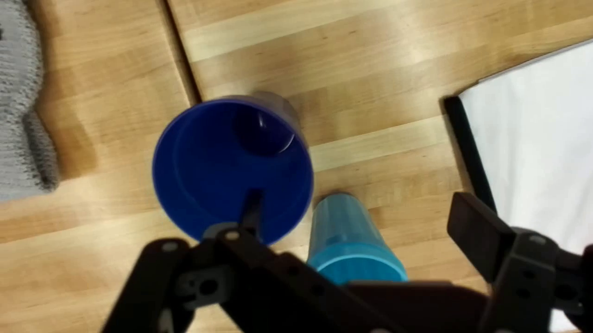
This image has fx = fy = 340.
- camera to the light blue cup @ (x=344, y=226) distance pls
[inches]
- 10 in
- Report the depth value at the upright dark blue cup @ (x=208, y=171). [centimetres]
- 25 cm
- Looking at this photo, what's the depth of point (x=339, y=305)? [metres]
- 0.08 m
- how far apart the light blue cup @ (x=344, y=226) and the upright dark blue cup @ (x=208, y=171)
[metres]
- 0.11 m
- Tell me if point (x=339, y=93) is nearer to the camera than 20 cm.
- no
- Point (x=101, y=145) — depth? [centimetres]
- 34 cm
